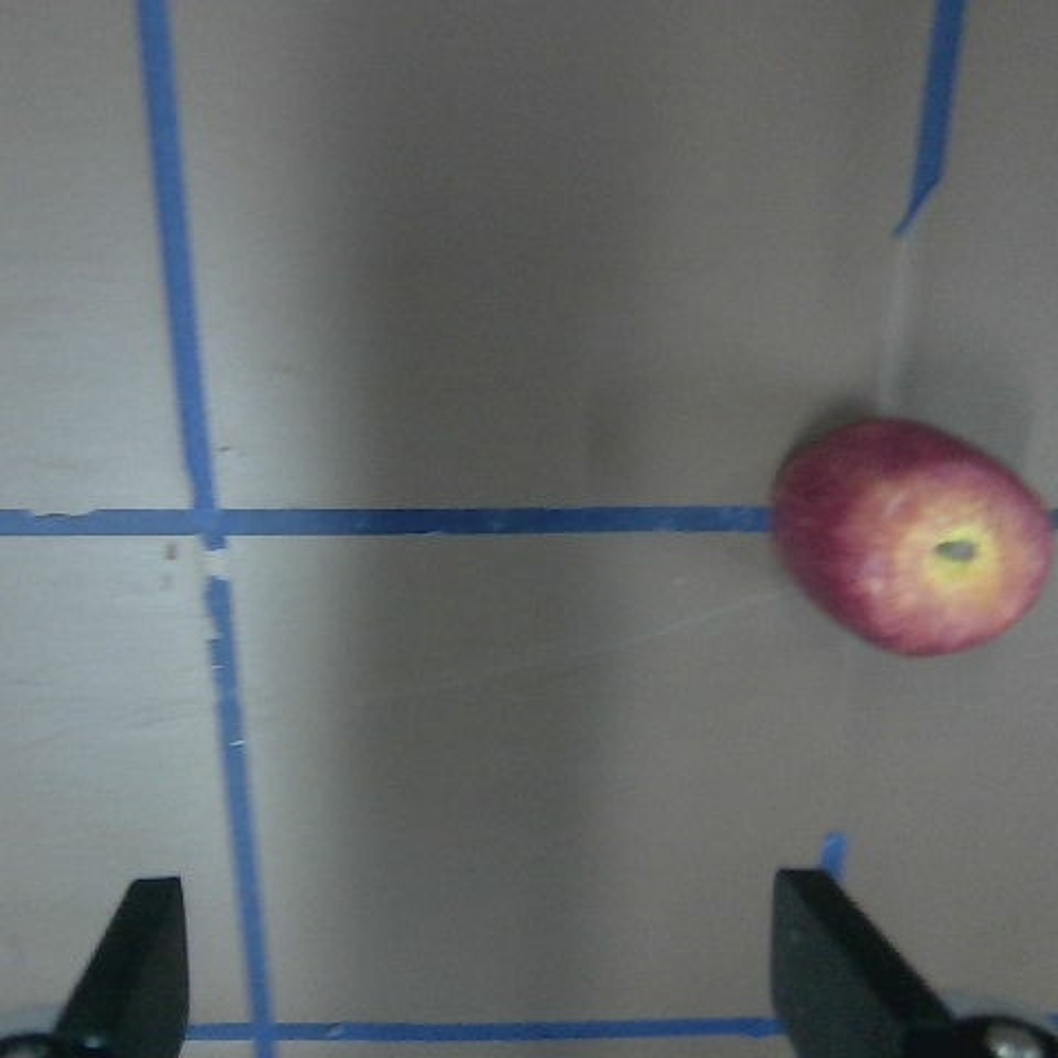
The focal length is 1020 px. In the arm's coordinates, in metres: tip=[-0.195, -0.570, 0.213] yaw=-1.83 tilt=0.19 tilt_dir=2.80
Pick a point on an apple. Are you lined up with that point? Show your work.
Apple: at (913, 538)
Going straight down, the gripper lands at: (440, 510)
Offset right in the image ≈ 0.140 m
Offset up in the image ≈ 0.006 m, ignoring height (the point only appears below the landing spot because of the viewpoint)
Image right, in the arm's axes = (cos(yaw), sin(yaw)) = (cos(-1.83), sin(-1.83)) = (-0.256, -0.967)
Image up, in the arm's axes = (-sin(yaw), cos(yaw)) = (0.967, -0.256)
Move = offset right * image right + offset up * image up = 0.140 * (-0.256, -0.967) + 0.006 * (0.967, -0.256) = (-0.030, -0.137) m
Target = tip + move = (-0.195, -0.570) + (-0.030, -0.137) = (-0.225, -0.707) m
Distance to move = sqrt((-0.030)^2 + (-0.137)^2) = 0.140 m
Lined up (within 0.02 m)? 0.140 >= 0.02, so no
